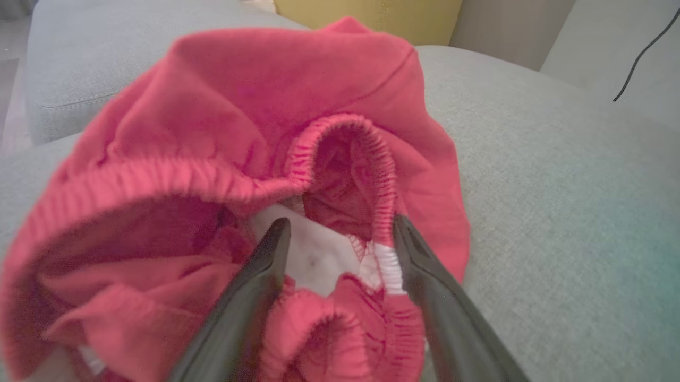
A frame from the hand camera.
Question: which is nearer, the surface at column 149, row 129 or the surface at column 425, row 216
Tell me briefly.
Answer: The surface at column 149, row 129 is in front.

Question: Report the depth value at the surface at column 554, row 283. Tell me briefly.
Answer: 0.142 metres.

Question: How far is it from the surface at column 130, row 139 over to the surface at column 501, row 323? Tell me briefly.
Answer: I'd say 0.164 metres.

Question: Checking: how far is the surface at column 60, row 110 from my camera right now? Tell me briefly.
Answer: Roughly 0.333 metres.

